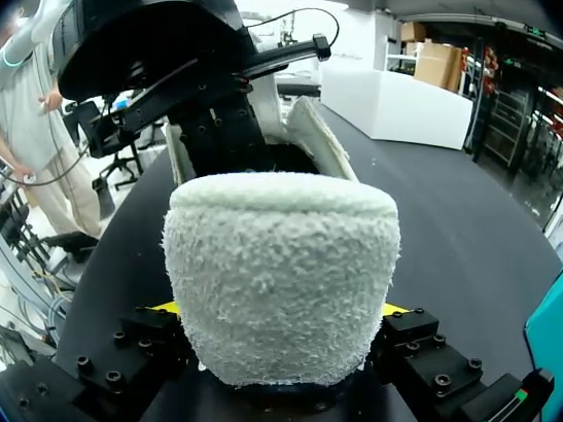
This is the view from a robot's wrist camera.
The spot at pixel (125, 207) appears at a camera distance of 21.8 cm.
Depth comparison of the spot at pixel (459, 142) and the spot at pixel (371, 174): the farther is the spot at pixel (459, 142).
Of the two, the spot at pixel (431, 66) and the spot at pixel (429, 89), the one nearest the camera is the spot at pixel (429, 89).
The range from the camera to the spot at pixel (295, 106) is 12.0 cm.
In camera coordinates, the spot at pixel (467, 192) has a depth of 25.5 cm.
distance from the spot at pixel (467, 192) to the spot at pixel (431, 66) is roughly 345.9 cm
